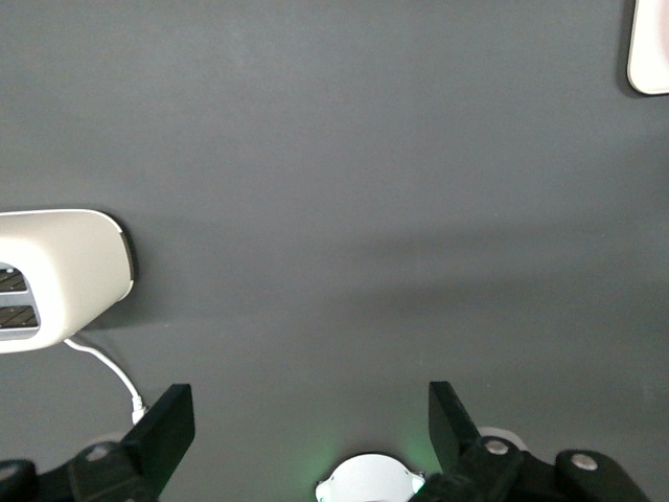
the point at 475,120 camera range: 524 millimetres.
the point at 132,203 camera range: 554 millimetres.
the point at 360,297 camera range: 596 millimetres.
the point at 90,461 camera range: 103 millimetres.
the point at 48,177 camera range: 544 millimetres.
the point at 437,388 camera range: 143 millimetres.
